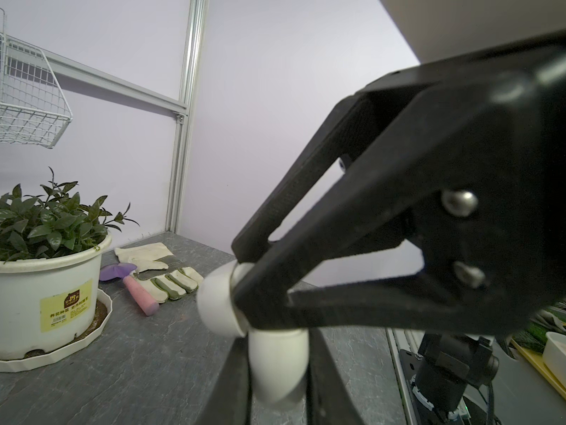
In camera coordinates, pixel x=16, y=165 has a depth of 0.420 m.
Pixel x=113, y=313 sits 0.414 m from the camera.
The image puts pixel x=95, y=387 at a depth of 0.297 m.
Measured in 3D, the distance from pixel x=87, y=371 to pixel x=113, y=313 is 0.113 m.
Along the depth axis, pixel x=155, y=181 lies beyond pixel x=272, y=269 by 0.680 m.
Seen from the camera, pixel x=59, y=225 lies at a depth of 0.286 m.
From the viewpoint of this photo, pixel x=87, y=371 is 0.312 m away.
